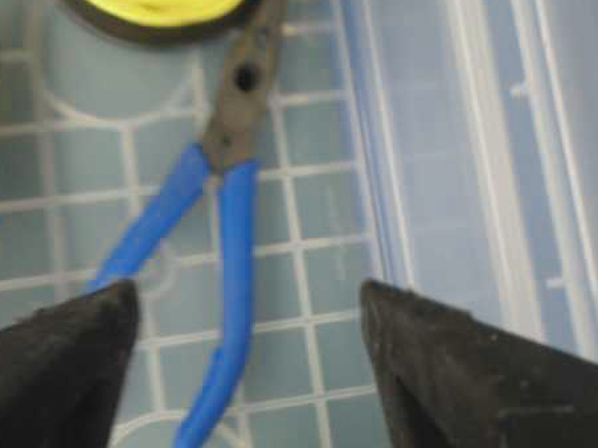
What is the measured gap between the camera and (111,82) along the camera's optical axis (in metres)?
0.290

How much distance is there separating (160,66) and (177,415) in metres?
0.117

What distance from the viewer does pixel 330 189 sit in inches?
11.38

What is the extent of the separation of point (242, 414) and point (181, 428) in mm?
21

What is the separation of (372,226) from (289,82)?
5.7 centimetres

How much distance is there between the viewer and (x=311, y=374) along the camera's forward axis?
0.911ft

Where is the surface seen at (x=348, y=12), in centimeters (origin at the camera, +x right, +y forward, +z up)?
(1.7, 30.0, 7.2)

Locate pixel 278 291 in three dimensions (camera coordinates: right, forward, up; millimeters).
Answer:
(-7, 282, -22)

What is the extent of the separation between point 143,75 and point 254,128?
0.146 feet

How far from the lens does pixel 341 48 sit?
29.9 centimetres

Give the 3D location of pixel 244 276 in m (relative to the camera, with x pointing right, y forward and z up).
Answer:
(-0.017, 0.271, -0.017)

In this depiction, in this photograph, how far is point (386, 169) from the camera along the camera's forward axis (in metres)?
0.288

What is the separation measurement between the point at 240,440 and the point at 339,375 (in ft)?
0.125

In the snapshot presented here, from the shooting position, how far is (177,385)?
0.898ft

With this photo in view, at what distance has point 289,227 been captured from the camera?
0.286 meters

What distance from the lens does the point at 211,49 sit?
0.966 ft

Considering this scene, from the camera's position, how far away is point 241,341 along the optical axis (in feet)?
0.877

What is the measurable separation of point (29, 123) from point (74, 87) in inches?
0.76
